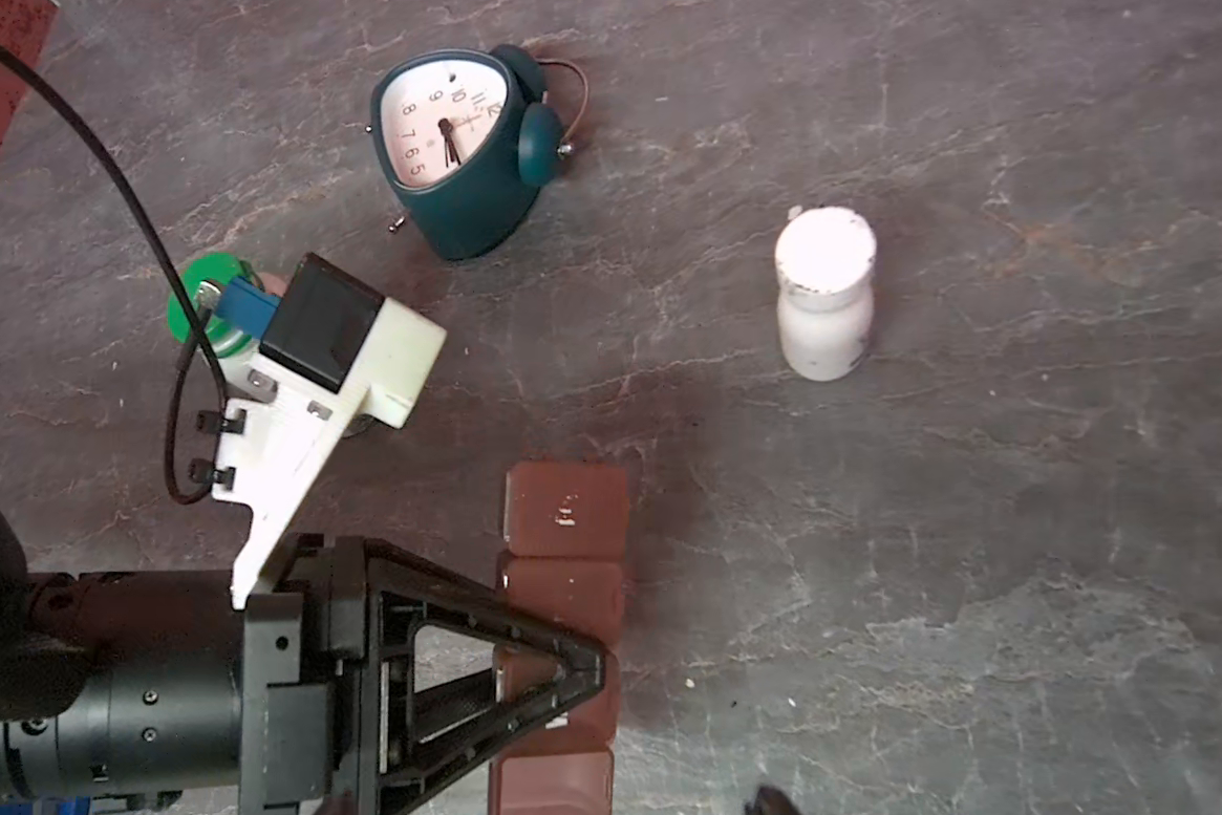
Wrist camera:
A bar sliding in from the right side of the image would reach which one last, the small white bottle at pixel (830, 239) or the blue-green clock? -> the blue-green clock
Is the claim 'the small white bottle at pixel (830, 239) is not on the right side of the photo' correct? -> no
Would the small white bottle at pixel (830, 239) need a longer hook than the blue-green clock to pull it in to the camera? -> no
